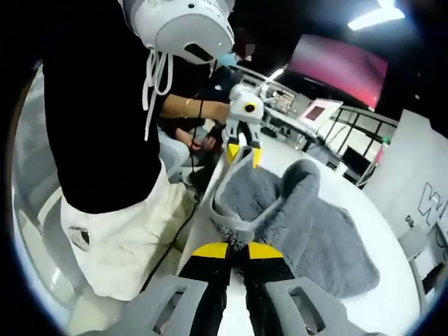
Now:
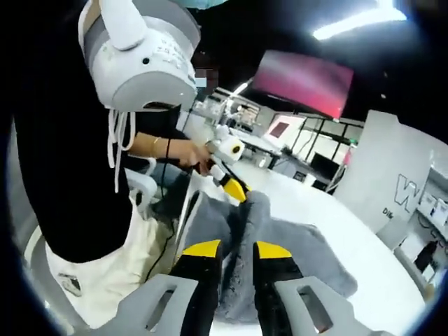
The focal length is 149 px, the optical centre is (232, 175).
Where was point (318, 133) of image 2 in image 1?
[352, 127]
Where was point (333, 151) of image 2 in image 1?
[365, 147]
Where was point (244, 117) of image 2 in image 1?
[279, 103]
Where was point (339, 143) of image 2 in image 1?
[372, 139]
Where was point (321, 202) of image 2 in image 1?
[352, 192]
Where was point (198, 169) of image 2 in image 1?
moved
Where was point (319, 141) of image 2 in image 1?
[352, 135]
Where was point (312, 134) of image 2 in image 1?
[346, 127]
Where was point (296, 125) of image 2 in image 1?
[332, 110]
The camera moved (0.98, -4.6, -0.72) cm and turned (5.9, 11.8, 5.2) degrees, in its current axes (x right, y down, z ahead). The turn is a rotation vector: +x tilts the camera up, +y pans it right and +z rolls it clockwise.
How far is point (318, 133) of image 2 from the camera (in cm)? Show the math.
In image 1: (352, 127)
Lens distortion: too large to triangulate
Depth by eye ≈ 409.1 cm
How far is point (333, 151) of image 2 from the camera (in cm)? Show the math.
In image 1: (365, 147)
Lens distortion: too large to triangulate
Depth by eye ≈ 341.6 cm
